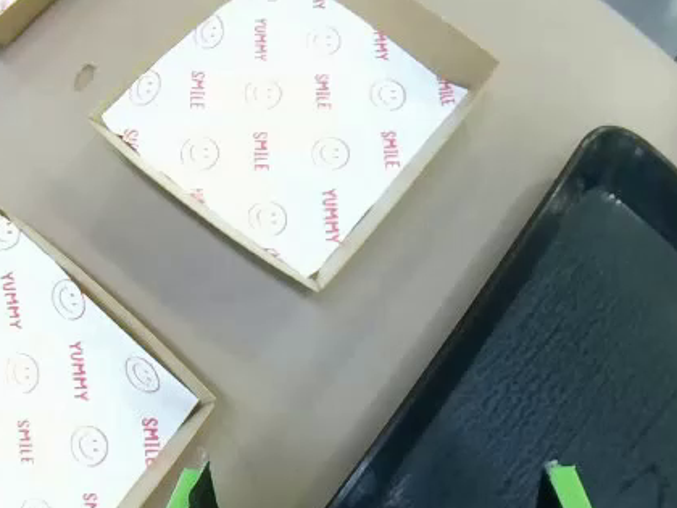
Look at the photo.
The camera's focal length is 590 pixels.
### Looking at this photo, what's the depth of pixel (602, 458)? Reply in plain English.
That's 24.0 cm.

### How far into the scene is pixel (371, 149), counting from the camera? Reply in plain English.
Somewhere near 27.5 cm.

### I'd like the distance from the camera to pixel (118, 328). Reply in plain English.
About 22.2 cm.

### Let me know the depth of pixel (323, 108). Reply in plain English.
Depth: 27.9 cm.

### what depth is pixel (545, 0) at
Reply in plain English.
31.1 cm.

